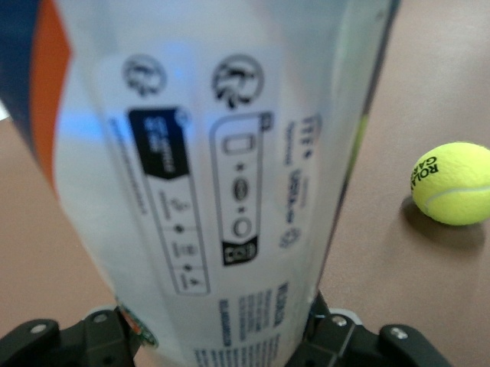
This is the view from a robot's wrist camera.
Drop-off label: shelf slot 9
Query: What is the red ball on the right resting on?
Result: The ball is yellow-green, not red; it's on the brownish surface.
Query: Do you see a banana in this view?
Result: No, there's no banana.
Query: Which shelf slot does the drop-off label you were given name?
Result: The label names shelf slot 9.
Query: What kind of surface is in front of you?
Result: It's a plain, smooth, brownish surface.
